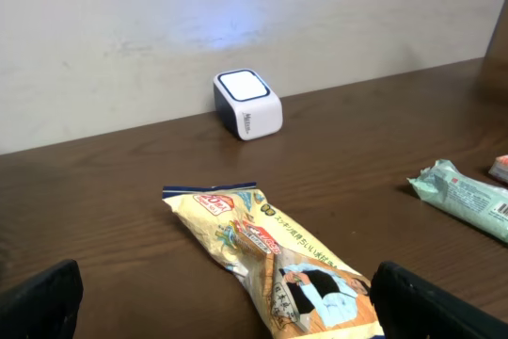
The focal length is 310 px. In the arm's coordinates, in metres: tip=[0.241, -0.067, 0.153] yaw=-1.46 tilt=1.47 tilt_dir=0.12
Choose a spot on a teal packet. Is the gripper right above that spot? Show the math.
Teal packet: at (484, 203)
Where the gripper would land: below the image
Offset right in the image ≈ 0.253 m
Offset up in the image ≈ 0.178 m
Image right, in the arm's axes = (cos(yaw), sin(yaw)) = (cos(-1.46), sin(-1.46)) = (0.111, -0.994)
Image up, in the arm's axes = (-sin(yaw), cos(yaw)) = (0.994, 0.111)
Move = offset right × image right + offset up × image up = 0.253 × (0.111, -0.994) + 0.178 × (0.994, 0.111) = (0.205, -0.232) m
Target = tip + move = (0.241, -0.067) + (0.205, -0.232) = (0.446, -0.299) m
Length of the move = √(0.205² + (-0.232)²) = 0.310 m
Lined up (within 0.02 m)? 0.310 ≥ 0.02, so no
